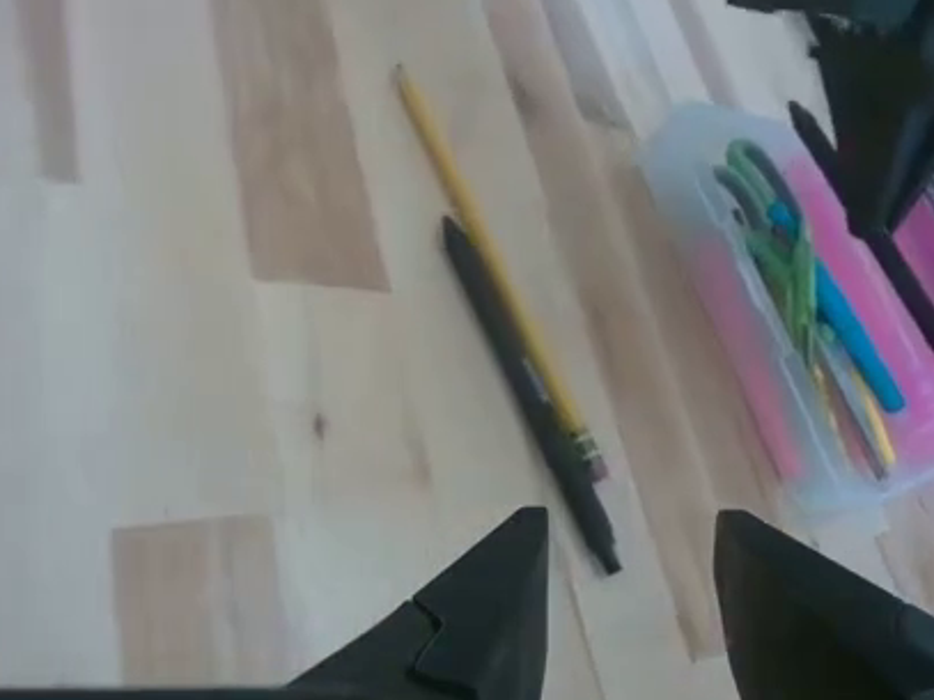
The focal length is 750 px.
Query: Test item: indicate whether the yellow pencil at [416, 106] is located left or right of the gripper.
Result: left
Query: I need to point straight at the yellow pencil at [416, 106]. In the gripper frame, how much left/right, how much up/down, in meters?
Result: 0.071 meters to the left, 0.065 meters up
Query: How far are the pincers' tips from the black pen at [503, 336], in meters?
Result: 0.177 meters
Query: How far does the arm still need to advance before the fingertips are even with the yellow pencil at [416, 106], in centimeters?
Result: 23.2 centimeters
